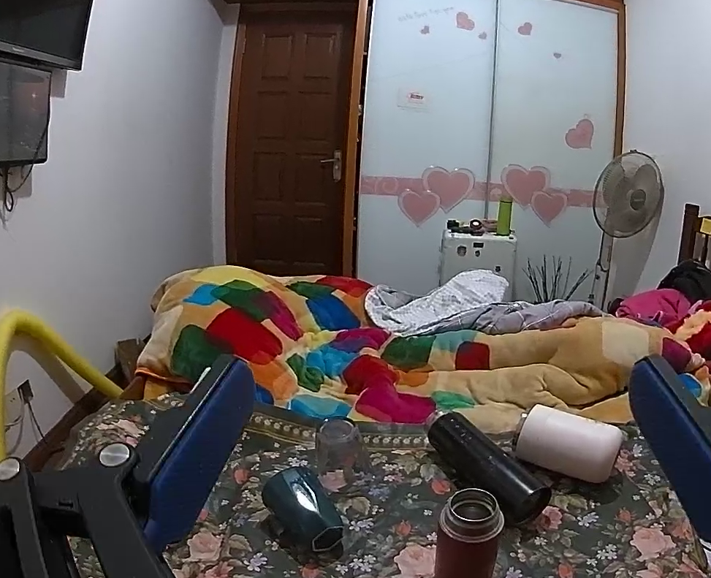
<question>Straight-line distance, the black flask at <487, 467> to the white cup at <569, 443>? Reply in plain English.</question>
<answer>The distance of the black flask at <487, 467> from the white cup at <569, 443> is about 11.4 cm.</answer>
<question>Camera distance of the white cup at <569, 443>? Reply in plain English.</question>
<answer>Along the camera's viewing axis, the white cup at <569, 443> is 50.6 cm out.</answer>
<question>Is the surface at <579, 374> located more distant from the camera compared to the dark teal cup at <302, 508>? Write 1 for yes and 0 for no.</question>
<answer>1</answer>
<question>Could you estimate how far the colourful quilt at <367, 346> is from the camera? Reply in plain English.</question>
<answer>The colourful quilt at <367, 346> lies at roughly 110.4 cm from the camera.</answer>
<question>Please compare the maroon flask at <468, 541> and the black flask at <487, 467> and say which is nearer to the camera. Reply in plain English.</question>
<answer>Comparing the maroon flask at <468, 541> with the black flask at <487, 467>, the nearer to the camera is the maroon flask.</answer>
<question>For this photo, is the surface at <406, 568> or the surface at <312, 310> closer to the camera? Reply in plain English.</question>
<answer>Between the surface at <406, 568> and the surface at <312, 310>, the one that comes first in depth is the surface at <406, 568>.</answer>
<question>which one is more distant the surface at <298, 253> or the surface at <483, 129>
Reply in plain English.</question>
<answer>As for the surface at <298, 253> and the surface at <483, 129>, the farther away is the surface at <298, 253>.</answer>
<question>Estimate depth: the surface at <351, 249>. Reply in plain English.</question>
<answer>The camera is separated from the surface at <351, 249> by 243.0 cm.</answer>
